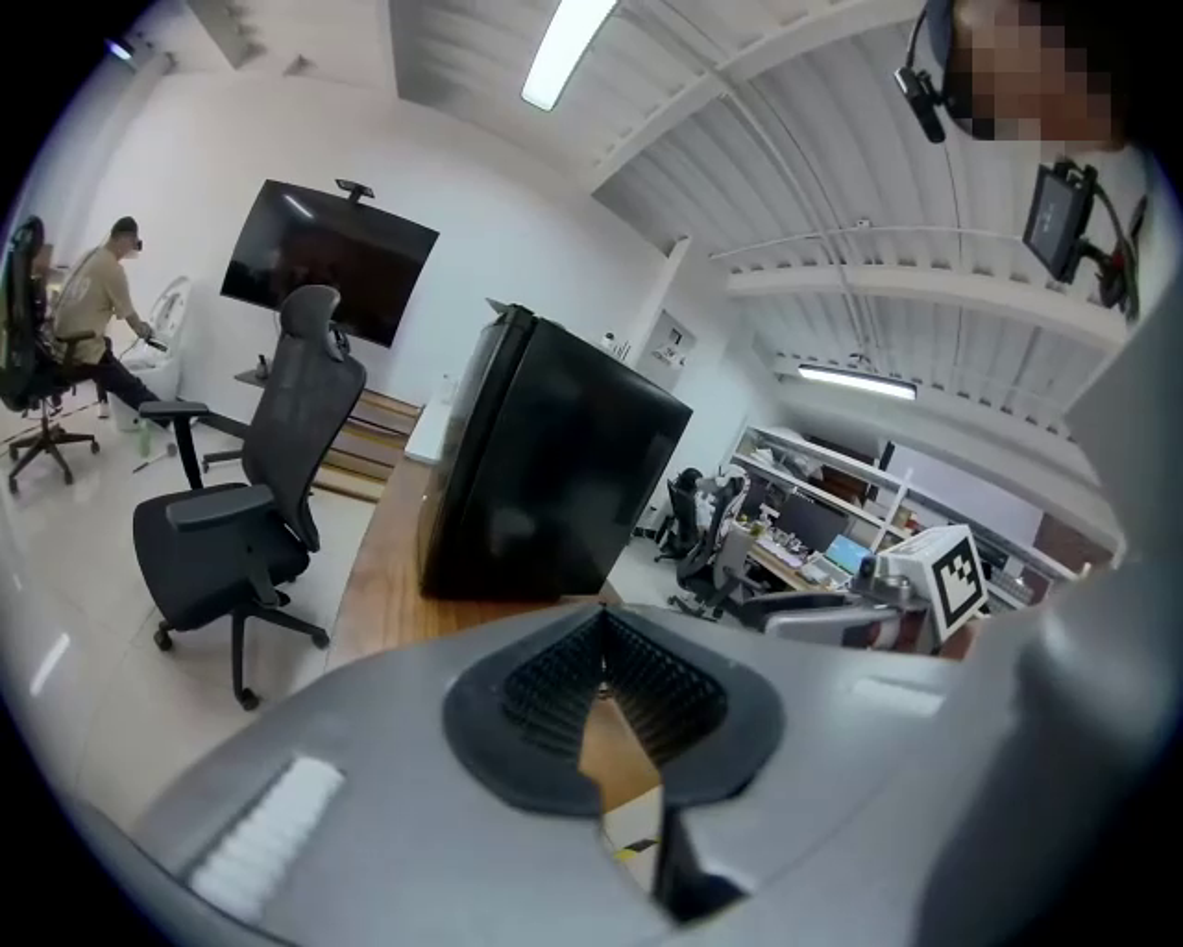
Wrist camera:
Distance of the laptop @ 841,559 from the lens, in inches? 66in
